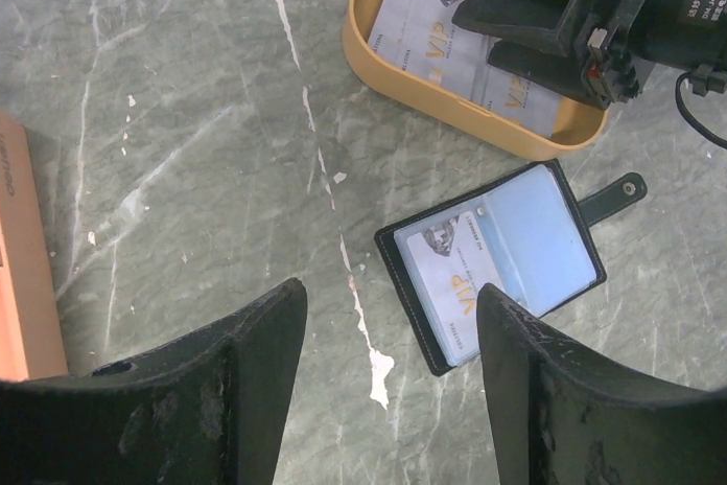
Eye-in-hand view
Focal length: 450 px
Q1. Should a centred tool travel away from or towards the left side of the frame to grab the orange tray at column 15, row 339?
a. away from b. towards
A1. b

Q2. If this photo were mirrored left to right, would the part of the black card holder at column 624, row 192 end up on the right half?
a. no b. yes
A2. a

